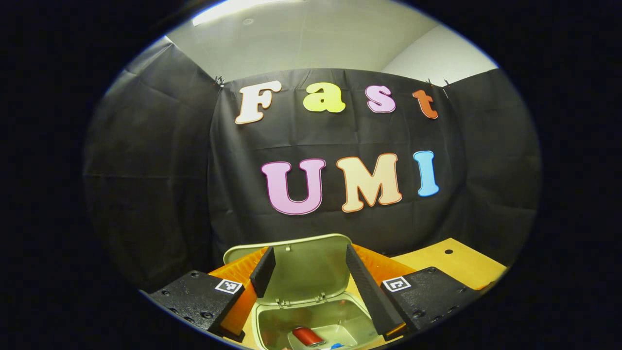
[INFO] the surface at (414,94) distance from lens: 66.9 cm
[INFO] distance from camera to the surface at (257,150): 66.3 cm
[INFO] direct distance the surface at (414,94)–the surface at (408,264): 111.2 cm
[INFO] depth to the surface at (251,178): 66.3 cm
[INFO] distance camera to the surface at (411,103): 67.2 cm
